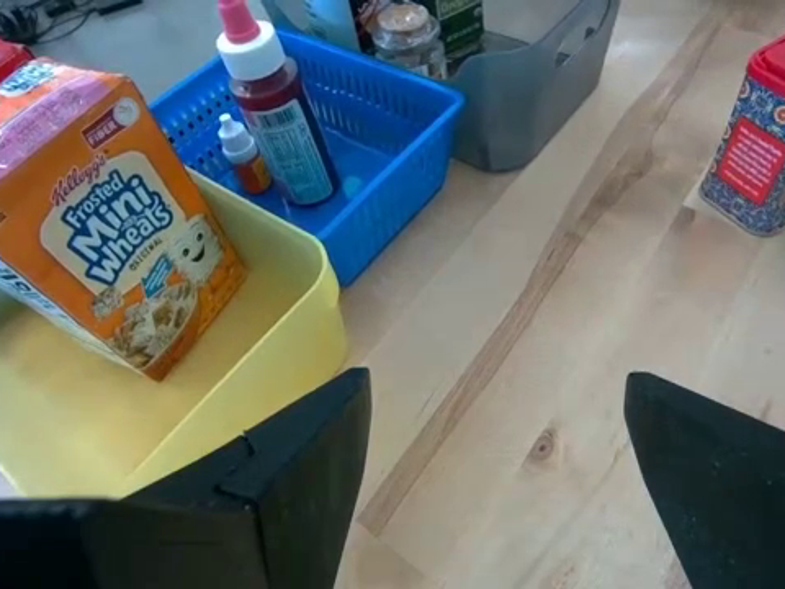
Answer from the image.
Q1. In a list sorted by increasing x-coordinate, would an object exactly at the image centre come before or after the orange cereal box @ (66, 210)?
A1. after

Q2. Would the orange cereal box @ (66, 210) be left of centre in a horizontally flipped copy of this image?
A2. no

